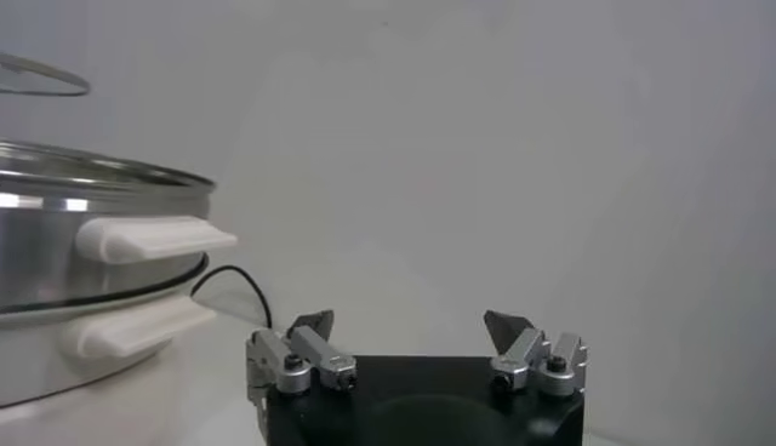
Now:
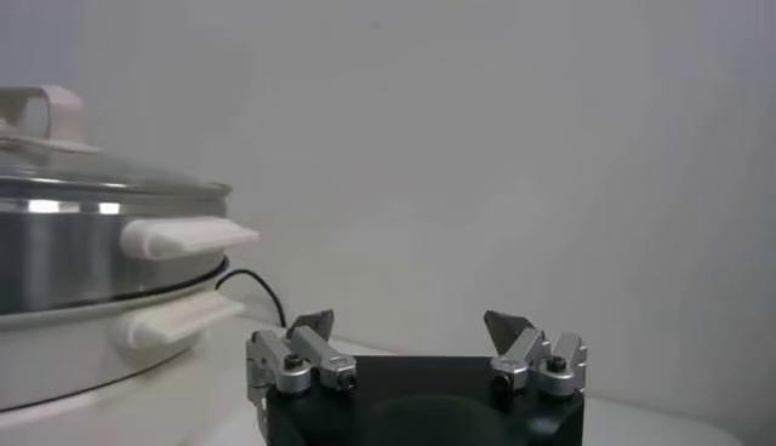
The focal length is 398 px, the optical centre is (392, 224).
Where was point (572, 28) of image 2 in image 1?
[590, 42]
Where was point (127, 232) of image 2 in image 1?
[84, 232]
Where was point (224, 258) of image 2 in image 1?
[203, 259]
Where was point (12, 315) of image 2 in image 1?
out of view
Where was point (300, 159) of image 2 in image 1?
[297, 156]
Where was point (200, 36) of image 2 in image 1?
[205, 22]
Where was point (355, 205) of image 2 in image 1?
[351, 209]
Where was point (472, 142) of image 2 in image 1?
[476, 153]
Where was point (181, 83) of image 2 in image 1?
[182, 68]
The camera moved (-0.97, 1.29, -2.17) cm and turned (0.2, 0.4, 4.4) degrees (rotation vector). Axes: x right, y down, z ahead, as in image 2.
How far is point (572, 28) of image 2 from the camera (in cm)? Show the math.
Same point in image 1: (590, 42)
Lens distortion: small
With the camera's turn undone = (590, 42) rotated by (-0.2, -0.4, -4.4) degrees = (572, 30)
Parallax in y = 30 - 28 = 2 px, too small to triangulate
Estimated depth ~ 48.7 cm
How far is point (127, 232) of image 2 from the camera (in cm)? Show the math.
Same point in image 1: (84, 232)
Lens distortion: small
With the camera's turn undone = (84, 232) rotated by (-0.2, -0.4, -4.4) degrees = (81, 257)
Parallax in x = 81 - 127 = -46 px
Pixels from centre = 81 - 392 = -311 px
Depth = (focal length * move right - pixels from centre * move ahead) / parallax = (398 * (-0.97) - (-311) * (-2.17)) / (-46) = (-386.06 - 674.87) / (-46) = -1060.93 / (-46) = 23.1 cm
